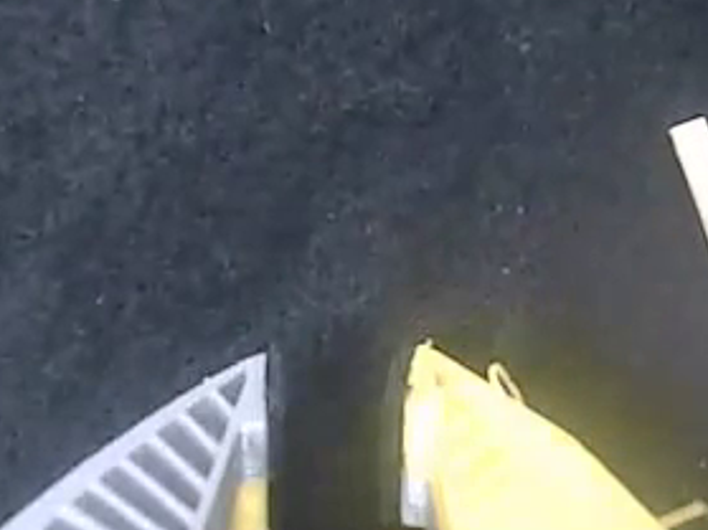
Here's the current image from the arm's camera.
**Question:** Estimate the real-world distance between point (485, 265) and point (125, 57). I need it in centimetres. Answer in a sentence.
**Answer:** The straight-line distance between point (485, 265) and point (125, 57) is 4.9 cm.

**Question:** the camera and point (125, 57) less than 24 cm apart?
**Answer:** yes

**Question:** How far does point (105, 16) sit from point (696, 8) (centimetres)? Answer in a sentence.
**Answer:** Between point (696, 8) and point (105, 16), the distance is 7.2 cm.

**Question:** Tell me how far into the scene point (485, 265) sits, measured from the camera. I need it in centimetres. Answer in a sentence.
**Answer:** In this image, the depth of point (485, 265) is roughly 13.9 cm.

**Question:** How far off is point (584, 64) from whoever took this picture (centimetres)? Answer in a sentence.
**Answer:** The depth of point (584, 64) is 14.1 cm.

